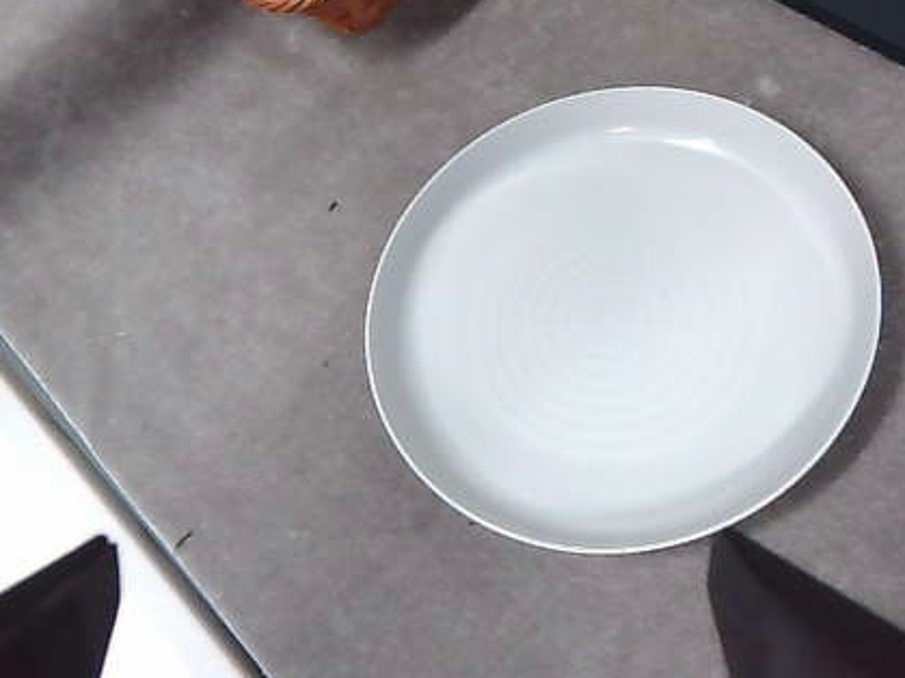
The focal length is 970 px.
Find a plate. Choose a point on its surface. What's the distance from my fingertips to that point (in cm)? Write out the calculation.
Where the fingertips would meet: pixel (422, 563), depth: about 12.3 cm
Plate: pixel (625, 299), depth: about 37.2 cm
Forward = object depth - fingertip depth = 37.2 - 12.3 = 24.9 cm
Right of the fingertips: about 7.9 cm
Down from the fingertips: about -4.1 cm
Straight-line distance = sqrt(forward^2 + right^2 + down^2) = sqrt(24.9^2 + 7.9^2 + (-4.1)^2) = 26.4 cm
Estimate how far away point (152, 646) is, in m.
0.39
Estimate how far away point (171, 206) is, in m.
0.47
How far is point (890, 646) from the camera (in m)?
0.09
